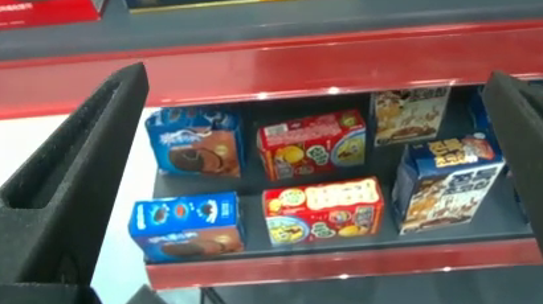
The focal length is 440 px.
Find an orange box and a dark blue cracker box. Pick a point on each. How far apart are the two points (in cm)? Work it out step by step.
Orange box: pixel (331, 209), depth ~ 52.2 cm
Dark blue cracker box: pixel (184, 228), depth ~ 52.0 cm
Gap in the image plane ~ 17.7 cm
Depth gap = 52.2 - 52.0 = 0.2 cm
Distance = sqrt(gap in the image plane**2 + depth gap**2) = sqrt(17.7**2 + 0.2**2) = 17.7 cm
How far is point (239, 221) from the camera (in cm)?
53.5
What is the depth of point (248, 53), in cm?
26.7
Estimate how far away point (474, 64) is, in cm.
27.8
